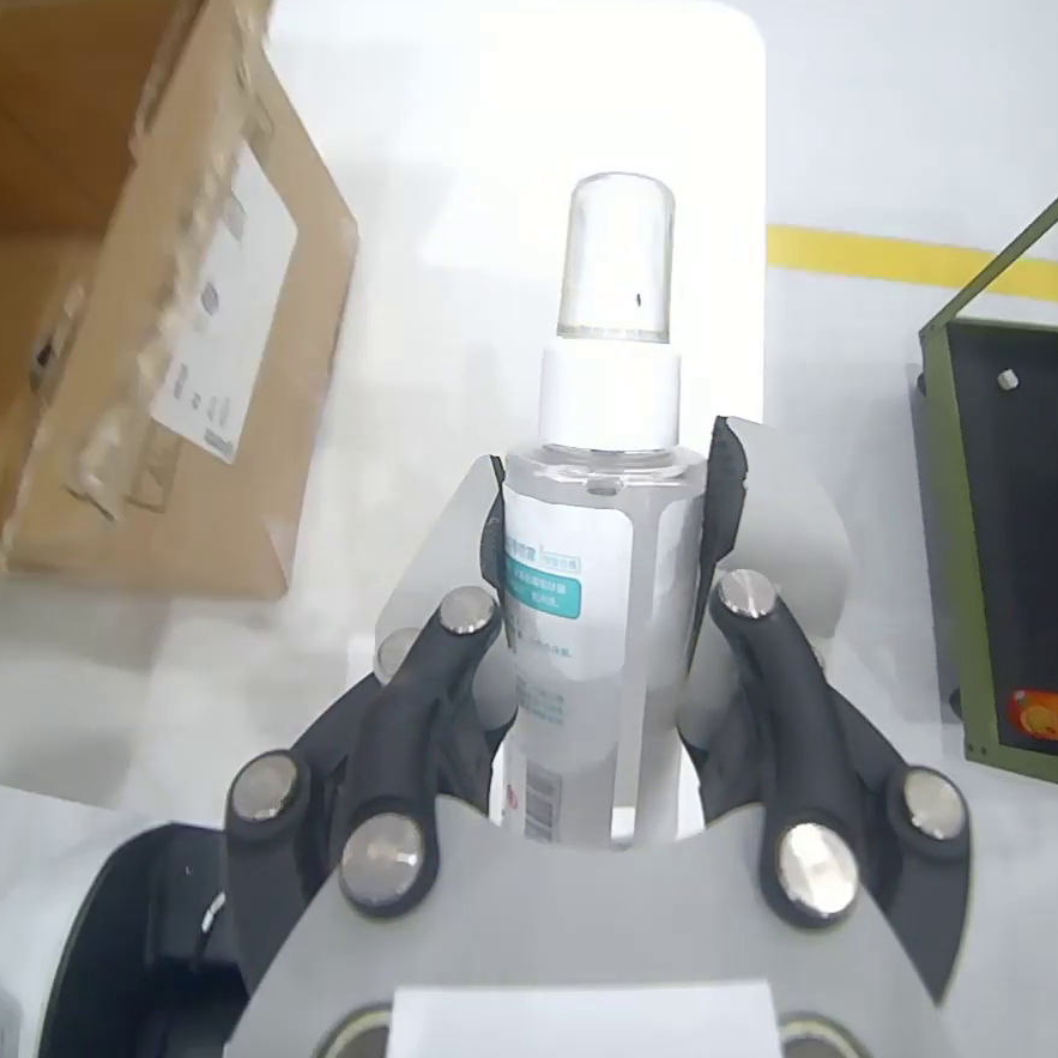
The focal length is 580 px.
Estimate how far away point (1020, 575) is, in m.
0.801
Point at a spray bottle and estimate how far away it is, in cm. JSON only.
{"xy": [604, 503], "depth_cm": 9.8}
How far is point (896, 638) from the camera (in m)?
0.898
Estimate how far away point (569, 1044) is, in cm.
4.5
